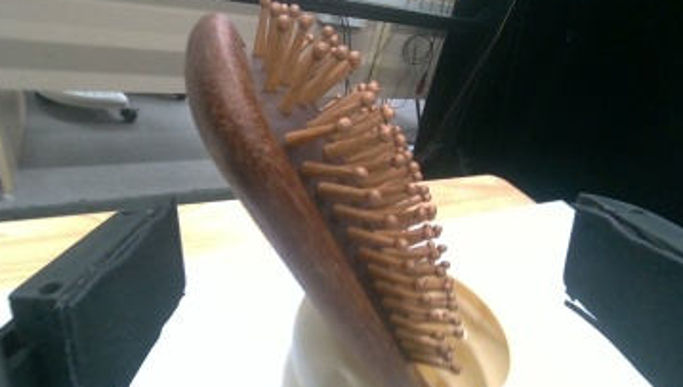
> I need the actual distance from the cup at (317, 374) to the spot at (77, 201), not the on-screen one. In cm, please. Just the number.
132.7
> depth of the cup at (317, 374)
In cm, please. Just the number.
15.8
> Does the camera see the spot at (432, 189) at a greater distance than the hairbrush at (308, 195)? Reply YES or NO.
YES
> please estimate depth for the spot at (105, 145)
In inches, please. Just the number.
58.7
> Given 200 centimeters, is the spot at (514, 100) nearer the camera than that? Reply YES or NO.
YES
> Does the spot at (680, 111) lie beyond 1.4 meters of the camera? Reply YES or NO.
NO
